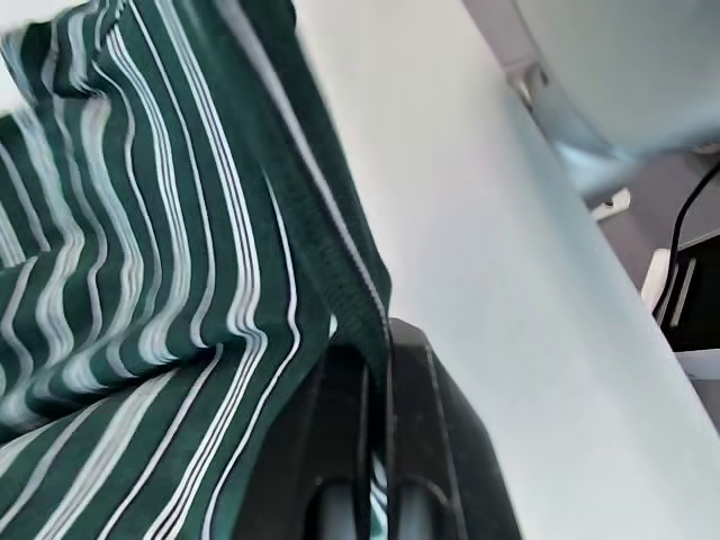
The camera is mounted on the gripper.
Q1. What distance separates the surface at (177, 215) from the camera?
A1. about 6.2 in

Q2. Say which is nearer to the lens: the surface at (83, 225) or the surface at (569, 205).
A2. the surface at (83, 225)

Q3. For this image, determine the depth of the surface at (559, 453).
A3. about 6.9 in

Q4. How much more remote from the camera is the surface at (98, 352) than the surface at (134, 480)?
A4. about 0.8 in

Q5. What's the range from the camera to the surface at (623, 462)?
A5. about 6.9 in

